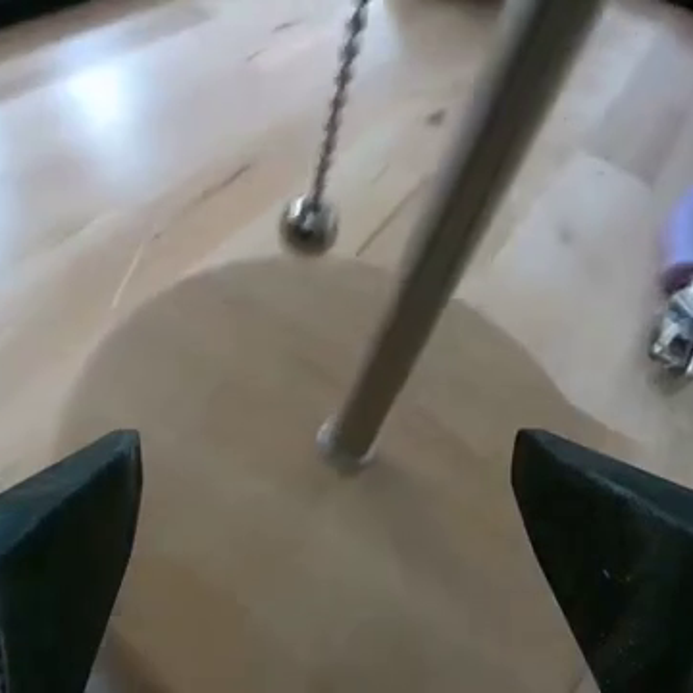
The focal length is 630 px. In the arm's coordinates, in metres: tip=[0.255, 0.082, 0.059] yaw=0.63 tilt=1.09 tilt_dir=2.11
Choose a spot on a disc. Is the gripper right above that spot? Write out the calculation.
Disc: at (297, 462)
Where the gripper would land: (274, 611)
Gap right in the image ~ 0.007 m
Gap up in the image ~ 0.045 m
Image right, in the arm's axes = (cos(yaw), sin(yaw)) = (cos(0.63), sin(0.63)) = (0.808, 0.589)
Image up, in the arm's axes = (-sin(yaw), cos(yaw)) = (-0.589, 0.808)
Move = gap right * image right + gap up * image up = 0.007 * (0.808, 0.589) + 0.045 * (-0.589, 0.808) = (-0.021, 0.040) m
Goal = tip + move = (0.255, 0.082) + (-0.021, 0.040) = (0.234, 0.122) m
Length of the move = sqrt((-0.021)**2 + 0.040**2) = 0.045 m
Lined up (within 0.02 m)? 0.045 >= 0.02, so no
